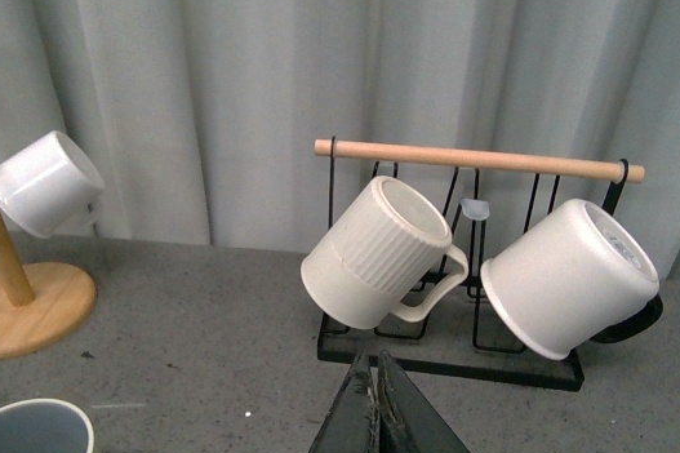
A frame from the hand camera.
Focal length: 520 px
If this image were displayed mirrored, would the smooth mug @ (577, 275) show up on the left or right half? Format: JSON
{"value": "left"}
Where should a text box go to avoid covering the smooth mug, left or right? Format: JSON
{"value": "left"}
